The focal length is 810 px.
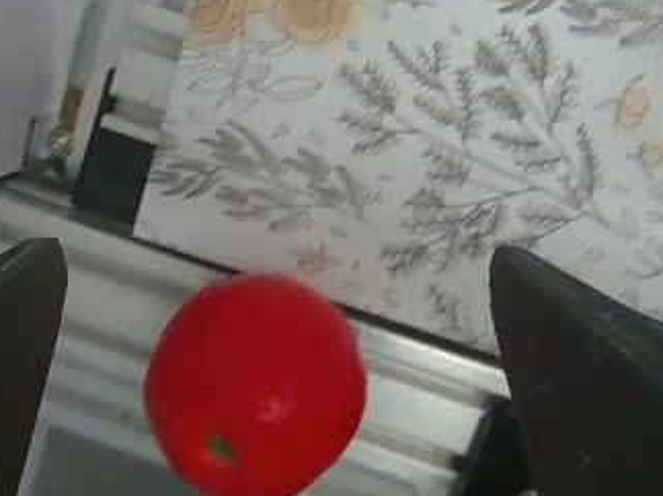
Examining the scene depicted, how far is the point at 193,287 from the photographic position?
12.86 inches

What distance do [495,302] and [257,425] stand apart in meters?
0.13

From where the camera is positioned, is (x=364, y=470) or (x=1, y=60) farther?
(x=364, y=470)

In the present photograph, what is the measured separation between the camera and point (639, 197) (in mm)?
300

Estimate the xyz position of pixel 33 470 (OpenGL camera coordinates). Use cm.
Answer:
(-13.0, -9.6, -35.3)

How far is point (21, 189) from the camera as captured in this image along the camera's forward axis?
0.33 meters

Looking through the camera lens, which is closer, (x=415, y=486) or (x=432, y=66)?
(x=432, y=66)

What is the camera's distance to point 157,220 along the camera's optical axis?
0.32m

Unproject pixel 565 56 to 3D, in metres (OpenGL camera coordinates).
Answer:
(0.084, 0.069, -0.288)

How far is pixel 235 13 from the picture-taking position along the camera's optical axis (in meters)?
0.29

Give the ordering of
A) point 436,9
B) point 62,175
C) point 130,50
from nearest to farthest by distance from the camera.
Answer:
point 436,9
point 130,50
point 62,175

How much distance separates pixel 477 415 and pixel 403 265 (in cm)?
6.9

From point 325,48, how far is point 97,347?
0.16 metres

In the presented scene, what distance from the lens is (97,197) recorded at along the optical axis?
0.33 metres

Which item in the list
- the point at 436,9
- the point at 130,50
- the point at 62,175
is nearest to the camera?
the point at 436,9

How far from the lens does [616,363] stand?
0.323 feet

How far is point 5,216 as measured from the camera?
0.32 m

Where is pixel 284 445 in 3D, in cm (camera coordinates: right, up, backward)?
(-1.6, -6.3, -26.4)

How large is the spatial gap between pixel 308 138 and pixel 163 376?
102mm

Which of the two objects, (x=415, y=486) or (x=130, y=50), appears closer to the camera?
(x=130, y=50)

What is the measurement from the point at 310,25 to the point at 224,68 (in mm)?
36

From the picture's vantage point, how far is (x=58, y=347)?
13.26 inches

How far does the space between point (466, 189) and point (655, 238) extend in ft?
0.23
